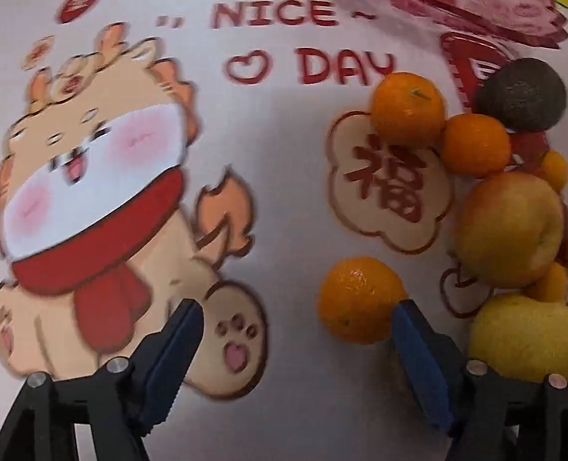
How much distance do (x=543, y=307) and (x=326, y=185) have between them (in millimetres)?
133

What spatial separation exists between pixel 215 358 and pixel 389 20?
26.3 centimetres

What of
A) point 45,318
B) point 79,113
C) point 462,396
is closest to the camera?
point 462,396

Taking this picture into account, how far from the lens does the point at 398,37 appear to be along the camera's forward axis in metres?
0.187

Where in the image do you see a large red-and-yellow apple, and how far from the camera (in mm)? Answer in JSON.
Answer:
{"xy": [510, 229], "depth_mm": 112}

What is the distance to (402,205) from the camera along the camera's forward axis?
0.165 meters

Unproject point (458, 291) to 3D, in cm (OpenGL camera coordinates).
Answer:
(10.3, -3.6, -15.8)

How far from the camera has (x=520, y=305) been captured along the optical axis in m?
0.113

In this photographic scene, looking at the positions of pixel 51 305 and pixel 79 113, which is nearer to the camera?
pixel 51 305

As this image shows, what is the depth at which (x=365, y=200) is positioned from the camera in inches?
6.48

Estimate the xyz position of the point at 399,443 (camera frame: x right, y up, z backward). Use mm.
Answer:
(68, -128, -142)

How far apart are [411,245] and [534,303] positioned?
78 mm

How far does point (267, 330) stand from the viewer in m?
0.152

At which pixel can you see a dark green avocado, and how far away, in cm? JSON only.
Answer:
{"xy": [520, 94], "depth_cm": 14.1}

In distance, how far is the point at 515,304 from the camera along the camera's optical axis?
11.7cm

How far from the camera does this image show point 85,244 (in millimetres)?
154

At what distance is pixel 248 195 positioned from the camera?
16.2cm

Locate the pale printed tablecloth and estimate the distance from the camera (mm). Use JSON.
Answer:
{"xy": [296, 196], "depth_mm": 163}

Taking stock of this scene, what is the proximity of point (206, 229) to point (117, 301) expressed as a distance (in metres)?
0.066

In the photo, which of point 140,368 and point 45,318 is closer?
point 140,368

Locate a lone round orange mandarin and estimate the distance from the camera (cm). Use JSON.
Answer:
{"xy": [358, 300], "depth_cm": 12.4}

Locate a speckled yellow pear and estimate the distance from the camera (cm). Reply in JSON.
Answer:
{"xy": [528, 339], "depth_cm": 9.9}
